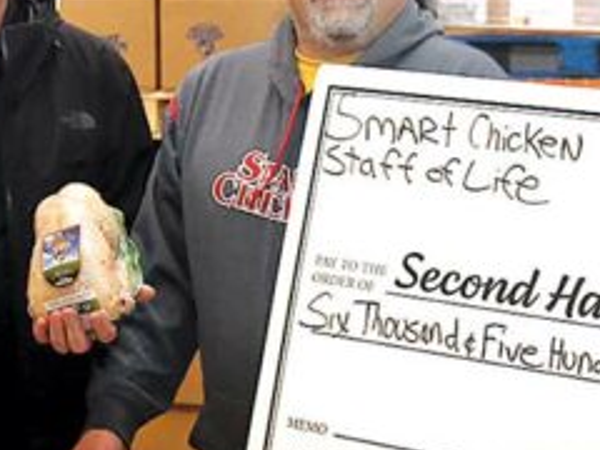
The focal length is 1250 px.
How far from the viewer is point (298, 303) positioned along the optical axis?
5.44ft

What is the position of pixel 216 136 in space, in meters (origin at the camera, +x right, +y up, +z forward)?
(-0.13, 0.14, 2.05)

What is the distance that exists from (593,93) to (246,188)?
66 cm

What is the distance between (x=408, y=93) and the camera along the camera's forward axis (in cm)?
162

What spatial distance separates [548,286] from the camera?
4.96 ft

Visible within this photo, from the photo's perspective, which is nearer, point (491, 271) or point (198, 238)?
point (491, 271)

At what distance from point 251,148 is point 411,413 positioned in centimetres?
62

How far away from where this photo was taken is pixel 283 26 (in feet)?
7.05

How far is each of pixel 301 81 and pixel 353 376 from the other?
636 millimetres

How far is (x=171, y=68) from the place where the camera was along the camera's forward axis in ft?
13.6

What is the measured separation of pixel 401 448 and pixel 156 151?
2.96 feet

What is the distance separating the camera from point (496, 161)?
5.14 ft

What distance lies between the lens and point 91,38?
222 cm

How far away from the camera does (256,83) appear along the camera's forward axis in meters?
2.10

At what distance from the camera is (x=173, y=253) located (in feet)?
6.81

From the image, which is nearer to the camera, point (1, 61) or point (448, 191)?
point (448, 191)

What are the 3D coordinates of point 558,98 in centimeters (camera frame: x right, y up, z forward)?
(33, 16, 154)

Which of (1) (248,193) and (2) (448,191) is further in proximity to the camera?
(1) (248,193)

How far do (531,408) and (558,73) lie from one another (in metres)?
2.82

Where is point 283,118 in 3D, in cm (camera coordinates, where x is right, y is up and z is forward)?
(-2, 17, 204)

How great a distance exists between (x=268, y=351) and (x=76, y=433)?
0.66 metres
